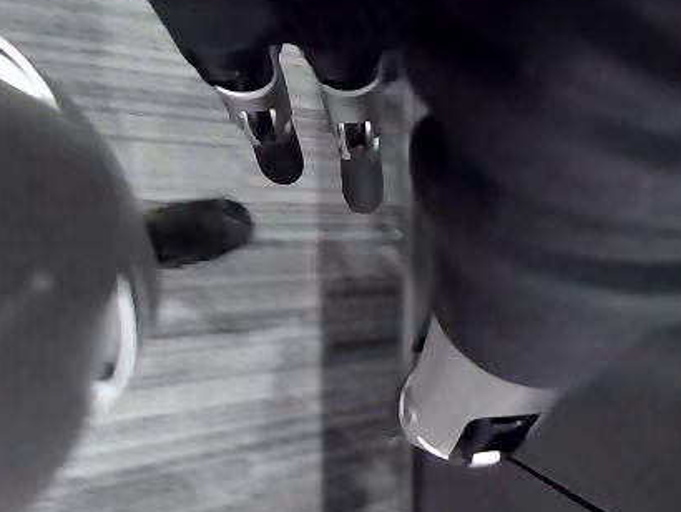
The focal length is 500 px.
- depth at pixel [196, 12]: 4.2 inches
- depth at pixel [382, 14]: 3.6 inches
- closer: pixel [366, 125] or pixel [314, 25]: Pixel [314, 25]
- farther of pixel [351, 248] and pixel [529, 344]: Pixel [351, 248]
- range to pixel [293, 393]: 28.0 inches
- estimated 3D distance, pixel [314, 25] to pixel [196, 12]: 0.9 inches
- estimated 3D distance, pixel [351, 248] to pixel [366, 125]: 21.5 inches
